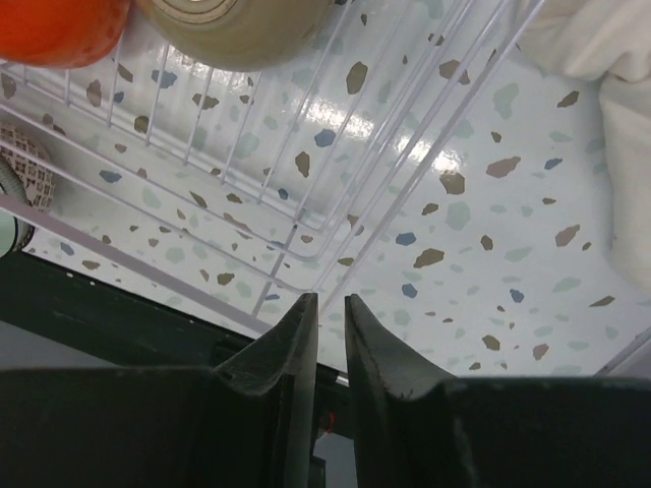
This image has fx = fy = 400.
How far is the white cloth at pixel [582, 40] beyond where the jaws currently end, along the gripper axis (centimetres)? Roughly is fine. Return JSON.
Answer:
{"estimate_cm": 11}
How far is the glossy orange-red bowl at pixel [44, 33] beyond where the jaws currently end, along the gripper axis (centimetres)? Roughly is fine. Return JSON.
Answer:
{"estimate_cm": 13}
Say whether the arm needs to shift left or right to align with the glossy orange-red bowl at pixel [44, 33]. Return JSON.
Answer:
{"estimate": "left"}
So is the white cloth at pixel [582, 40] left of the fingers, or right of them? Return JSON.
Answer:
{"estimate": "right"}
